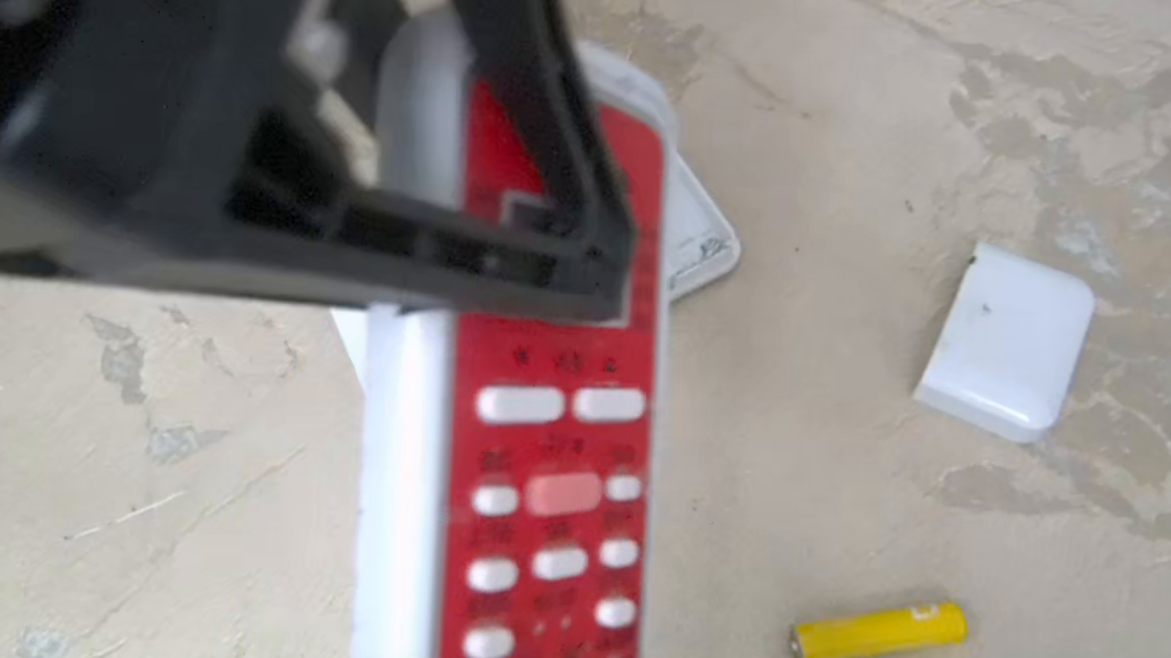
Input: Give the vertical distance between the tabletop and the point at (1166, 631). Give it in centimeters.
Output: around 0.0cm
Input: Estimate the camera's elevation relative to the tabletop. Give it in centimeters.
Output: around 25.2cm
